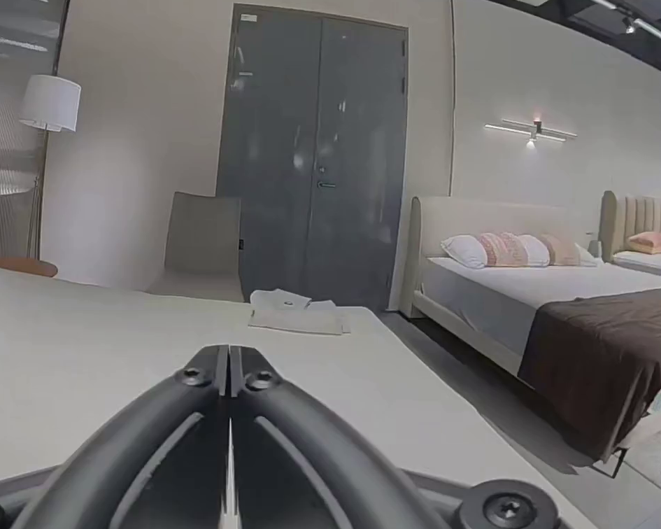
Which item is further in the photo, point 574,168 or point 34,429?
point 574,168

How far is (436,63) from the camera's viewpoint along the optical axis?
3.035 metres

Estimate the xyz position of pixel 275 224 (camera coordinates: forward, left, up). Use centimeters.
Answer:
(295.5, 41.1, 29.3)

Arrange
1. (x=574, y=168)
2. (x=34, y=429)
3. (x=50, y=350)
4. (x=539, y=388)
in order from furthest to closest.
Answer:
(x=574, y=168), (x=539, y=388), (x=50, y=350), (x=34, y=429)

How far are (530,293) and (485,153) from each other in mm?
1721

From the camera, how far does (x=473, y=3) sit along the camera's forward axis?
3004 millimetres

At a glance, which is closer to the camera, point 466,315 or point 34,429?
point 34,429

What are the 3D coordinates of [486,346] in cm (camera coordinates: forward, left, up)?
(214.3, -87.4, -47.4)

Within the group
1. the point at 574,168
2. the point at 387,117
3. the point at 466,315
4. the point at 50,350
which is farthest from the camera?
the point at 574,168

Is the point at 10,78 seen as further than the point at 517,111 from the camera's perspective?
No

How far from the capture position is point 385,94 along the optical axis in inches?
117.12

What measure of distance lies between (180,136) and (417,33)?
7.090 ft

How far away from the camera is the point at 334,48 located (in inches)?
110.35

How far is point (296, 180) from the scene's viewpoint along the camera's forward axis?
9.622ft

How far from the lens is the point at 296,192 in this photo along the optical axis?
2.950 m

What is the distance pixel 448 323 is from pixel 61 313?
225.2 cm

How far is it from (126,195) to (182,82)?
951mm

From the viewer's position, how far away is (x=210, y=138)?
2695 mm

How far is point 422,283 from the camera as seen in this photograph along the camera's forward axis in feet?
9.885

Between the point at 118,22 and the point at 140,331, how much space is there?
265.1cm

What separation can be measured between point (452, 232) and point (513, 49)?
188.8cm

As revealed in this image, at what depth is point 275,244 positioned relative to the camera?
9.795 feet

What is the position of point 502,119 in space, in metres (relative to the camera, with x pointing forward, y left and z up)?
(3.247, -1.596, 1.196)
